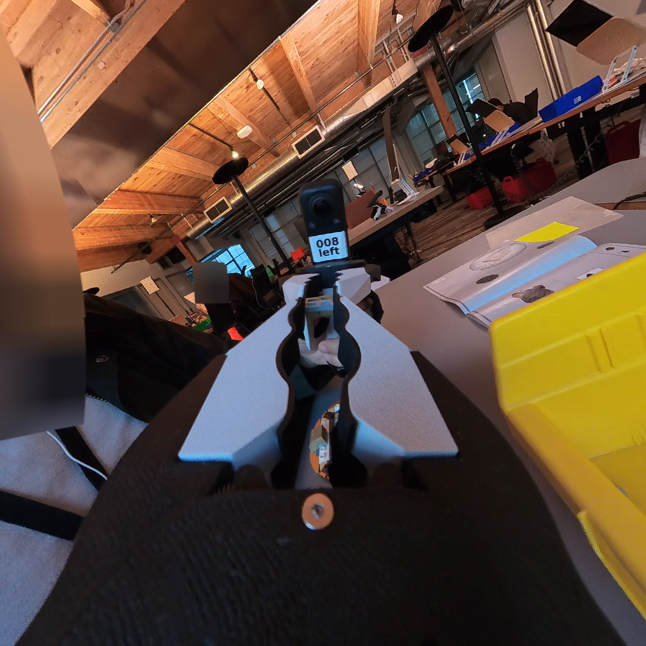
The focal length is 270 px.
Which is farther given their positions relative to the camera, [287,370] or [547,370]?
[547,370]

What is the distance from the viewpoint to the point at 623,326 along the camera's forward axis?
139 millimetres

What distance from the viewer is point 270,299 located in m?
3.790

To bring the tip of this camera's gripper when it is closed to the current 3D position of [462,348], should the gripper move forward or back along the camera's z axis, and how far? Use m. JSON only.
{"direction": "forward", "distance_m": 0.164}

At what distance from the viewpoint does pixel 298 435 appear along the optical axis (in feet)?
1.079

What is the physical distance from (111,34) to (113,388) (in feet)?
11.472

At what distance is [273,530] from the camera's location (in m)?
0.048

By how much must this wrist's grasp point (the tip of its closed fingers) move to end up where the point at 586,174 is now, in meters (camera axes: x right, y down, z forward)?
(2.351, -1.309, 2.259)

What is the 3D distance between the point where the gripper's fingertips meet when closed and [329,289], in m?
0.110

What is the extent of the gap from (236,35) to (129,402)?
374.3 cm

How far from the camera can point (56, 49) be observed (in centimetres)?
234.2

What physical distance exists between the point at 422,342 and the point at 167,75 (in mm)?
3815

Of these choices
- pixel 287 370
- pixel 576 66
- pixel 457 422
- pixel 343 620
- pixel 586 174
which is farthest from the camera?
pixel 576 66

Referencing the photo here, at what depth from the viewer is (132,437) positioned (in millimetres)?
293

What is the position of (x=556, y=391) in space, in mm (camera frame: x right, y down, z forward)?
(132, 38, 153)

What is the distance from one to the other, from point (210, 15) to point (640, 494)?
3813 mm

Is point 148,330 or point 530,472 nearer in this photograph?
point 530,472

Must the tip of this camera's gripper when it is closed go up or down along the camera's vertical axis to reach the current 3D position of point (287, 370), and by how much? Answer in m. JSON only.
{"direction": "down", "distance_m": 0.031}

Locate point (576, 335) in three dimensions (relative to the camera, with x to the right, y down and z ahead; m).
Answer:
(0.135, 0.007, 0.144)

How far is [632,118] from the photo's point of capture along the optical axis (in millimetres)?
2946

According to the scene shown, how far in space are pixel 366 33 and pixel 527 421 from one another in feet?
20.522

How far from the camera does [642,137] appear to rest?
1830 millimetres

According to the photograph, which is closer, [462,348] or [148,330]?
[462,348]

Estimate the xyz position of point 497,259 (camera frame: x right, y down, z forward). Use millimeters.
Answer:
(300, -109, 467)

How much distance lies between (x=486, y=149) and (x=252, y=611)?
3.913m

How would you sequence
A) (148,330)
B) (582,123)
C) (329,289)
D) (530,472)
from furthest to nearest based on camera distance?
(582,123) > (148,330) > (329,289) > (530,472)

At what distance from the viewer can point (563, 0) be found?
4512 millimetres
